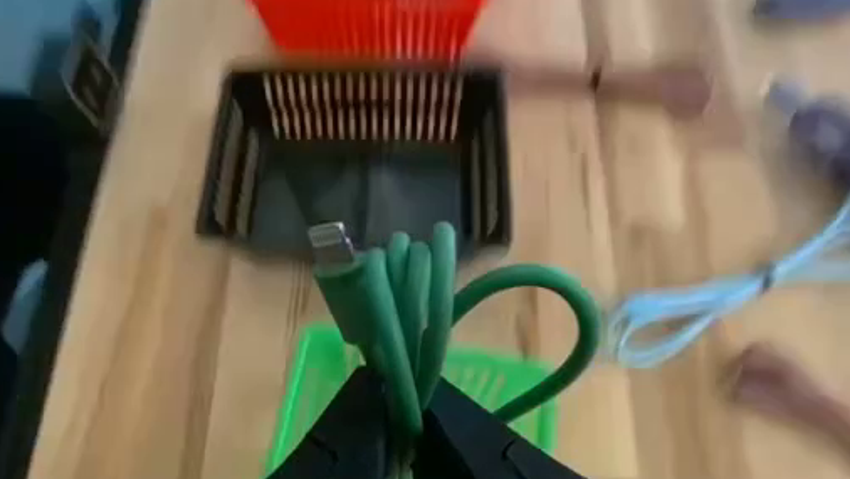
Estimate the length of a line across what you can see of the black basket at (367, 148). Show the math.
Real size ~ 15.5 cm
Opposite edges: (208, 164), (507, 161)
Size in the image = sqrt((507 - 208)**2 + (164 - 161)**2) = 299 px
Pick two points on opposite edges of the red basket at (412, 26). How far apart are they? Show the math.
Real size ~ 13.0 cm
Opposite edges: (266, 26), (472, 26)
Size in the image = 472 - 266 = 206 px
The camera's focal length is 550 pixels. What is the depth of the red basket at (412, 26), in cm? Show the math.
Distance from the camera = focal length * real size / size in the image = 550 * 13.0 / 206 = 34.7 cm
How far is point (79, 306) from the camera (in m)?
0.32
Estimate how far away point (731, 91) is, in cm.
34.2
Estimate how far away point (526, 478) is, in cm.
6.3
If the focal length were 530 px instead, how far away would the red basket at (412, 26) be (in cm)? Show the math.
Distance from the camera = focal length * real size / size in the image = 530 * 13.0 / 206 = 33.4 cm
